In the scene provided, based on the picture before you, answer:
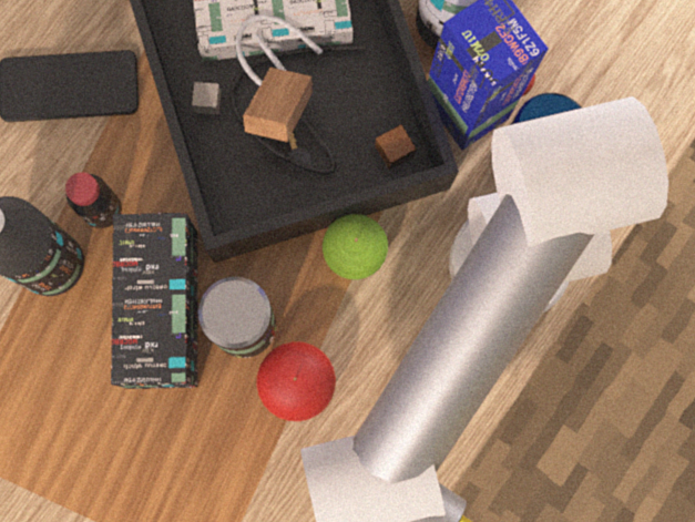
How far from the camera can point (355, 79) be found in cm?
111.7

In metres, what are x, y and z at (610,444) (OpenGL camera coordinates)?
(0.471, -0.330, -1.868)

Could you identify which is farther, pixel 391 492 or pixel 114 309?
pixel 114 309

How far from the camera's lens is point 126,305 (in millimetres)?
983

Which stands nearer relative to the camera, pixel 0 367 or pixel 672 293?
pixel 0 367

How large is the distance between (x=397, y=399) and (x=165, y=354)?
262mm

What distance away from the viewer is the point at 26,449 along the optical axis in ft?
3.44

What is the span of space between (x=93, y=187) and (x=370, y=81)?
1.044ft

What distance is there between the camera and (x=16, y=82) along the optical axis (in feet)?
3.62

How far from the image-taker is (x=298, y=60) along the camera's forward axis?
3.673ft

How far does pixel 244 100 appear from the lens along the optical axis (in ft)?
3.64

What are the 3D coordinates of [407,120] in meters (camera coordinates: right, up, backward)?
(0.064, 0.150, -1.111)

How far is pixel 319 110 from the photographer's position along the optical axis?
111.1 cm

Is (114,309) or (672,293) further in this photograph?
(672,293)

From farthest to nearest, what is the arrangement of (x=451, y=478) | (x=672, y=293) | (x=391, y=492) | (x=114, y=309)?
(x=672, y=293) > (x=451, y=478) > (x=114, y=309) > (x=391, y=492)

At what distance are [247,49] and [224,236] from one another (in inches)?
8.63

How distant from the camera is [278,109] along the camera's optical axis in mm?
1019

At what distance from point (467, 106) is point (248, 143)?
0.24 meters

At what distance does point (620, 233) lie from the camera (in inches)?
43.25

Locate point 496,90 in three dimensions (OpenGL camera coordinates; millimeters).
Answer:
(133, 153, -931)

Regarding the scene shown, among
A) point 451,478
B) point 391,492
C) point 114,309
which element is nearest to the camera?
point 391,492

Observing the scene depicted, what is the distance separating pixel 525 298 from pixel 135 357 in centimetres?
39.2

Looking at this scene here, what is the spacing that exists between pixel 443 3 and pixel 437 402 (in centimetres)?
41.7
